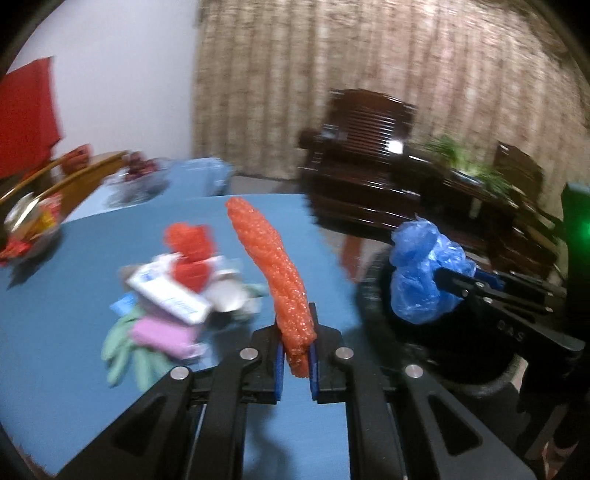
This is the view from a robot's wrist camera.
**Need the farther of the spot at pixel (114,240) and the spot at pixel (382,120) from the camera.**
The spot at pixel (382,120)

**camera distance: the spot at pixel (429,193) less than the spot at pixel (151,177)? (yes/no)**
No

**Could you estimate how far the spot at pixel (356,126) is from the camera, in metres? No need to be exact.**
About 1.6 m

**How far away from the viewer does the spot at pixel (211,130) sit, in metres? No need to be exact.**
About 2.1 m

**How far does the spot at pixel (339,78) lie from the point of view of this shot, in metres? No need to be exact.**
About 1.5 m

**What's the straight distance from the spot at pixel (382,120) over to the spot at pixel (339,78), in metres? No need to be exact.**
About 0.6 m

